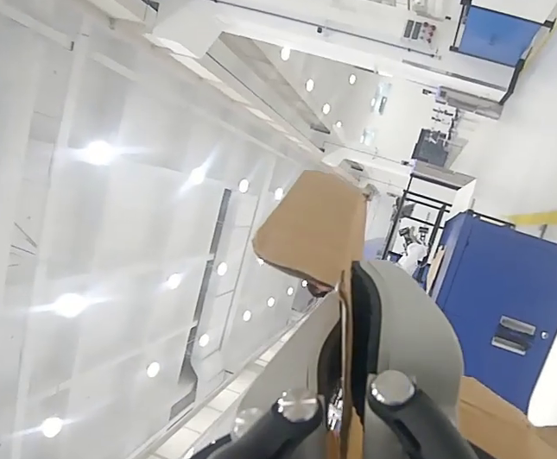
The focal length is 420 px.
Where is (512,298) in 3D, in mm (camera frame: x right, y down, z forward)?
(721, 205, 1162)

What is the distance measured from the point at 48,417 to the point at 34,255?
1.661 metres

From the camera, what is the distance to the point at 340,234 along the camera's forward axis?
0.430 feet

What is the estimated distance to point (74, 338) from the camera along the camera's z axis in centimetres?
446.0

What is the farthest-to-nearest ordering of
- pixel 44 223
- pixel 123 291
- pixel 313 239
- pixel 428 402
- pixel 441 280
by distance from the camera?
pixel 123 291
pixel 44 223
pixel 441 280
pixel 313 239
pixel 428 402

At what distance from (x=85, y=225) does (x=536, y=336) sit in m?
4.356

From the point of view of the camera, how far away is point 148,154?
5.220 metres

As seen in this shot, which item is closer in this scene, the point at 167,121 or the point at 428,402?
the point at 428,402

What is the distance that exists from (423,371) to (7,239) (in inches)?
175.66

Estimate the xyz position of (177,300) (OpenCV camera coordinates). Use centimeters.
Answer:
(-133.1, 99.4, 585.9)

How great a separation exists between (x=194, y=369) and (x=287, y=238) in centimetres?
680.3

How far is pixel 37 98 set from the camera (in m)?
4.030

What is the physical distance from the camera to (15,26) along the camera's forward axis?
12.485 feet

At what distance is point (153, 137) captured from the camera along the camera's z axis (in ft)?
17.280

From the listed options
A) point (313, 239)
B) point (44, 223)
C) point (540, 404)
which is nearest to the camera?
point (313, 239)

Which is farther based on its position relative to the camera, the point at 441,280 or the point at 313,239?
the point at 441,280

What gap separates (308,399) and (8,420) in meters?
4.872

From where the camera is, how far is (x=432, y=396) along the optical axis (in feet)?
0.289

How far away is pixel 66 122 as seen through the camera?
4250 millimetres

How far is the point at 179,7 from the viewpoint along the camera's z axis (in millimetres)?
4814

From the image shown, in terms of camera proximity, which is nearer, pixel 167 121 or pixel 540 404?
pixel 540 404

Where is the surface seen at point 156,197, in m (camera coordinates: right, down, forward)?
(-1.423, -0.379, 5.378)

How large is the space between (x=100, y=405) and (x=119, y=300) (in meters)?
1.239
